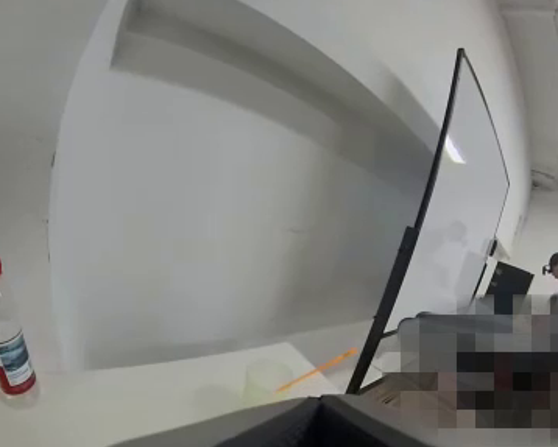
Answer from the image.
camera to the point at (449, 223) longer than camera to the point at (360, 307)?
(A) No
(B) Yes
A
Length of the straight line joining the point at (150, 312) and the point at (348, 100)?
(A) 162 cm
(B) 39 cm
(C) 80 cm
C
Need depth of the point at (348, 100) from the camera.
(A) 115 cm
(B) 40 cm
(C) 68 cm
C
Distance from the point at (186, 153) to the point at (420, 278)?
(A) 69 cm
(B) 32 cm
A
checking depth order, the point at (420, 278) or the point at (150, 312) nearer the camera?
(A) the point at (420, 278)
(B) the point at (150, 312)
B
